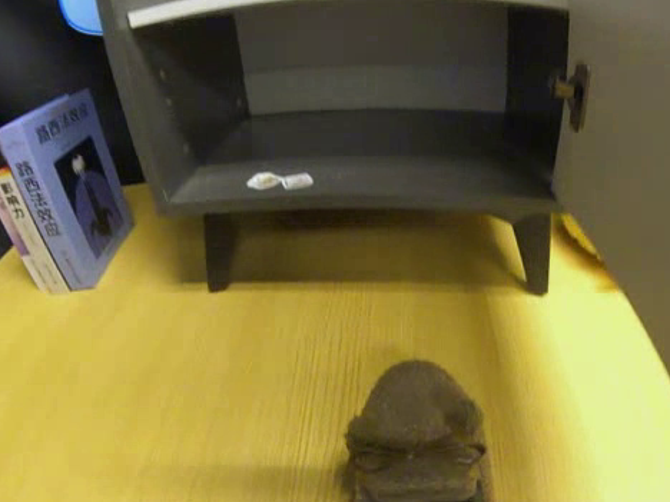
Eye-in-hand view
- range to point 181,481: 289 mm.
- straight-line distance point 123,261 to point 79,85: 368 mm.
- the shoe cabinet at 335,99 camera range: 649 mm.
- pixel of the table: 92,442
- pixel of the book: 56,192
